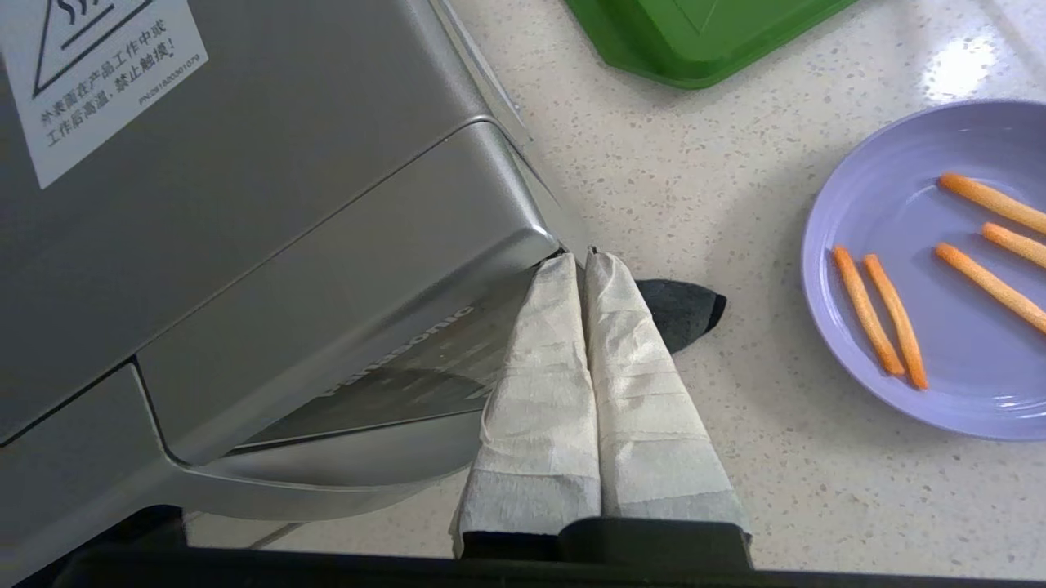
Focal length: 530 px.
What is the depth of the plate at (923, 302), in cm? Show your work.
True size ≈ 18.7 cm
Edge pixels: (923, 112), (923, 420)
Apparent size = 420 - 112 = 308 px
Depth = focal length * true size / apparent size = 530 * 18.7 / 308 = 32.2 cm
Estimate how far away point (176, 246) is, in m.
0.14
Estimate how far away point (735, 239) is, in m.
0.36
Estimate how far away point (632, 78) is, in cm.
40.6
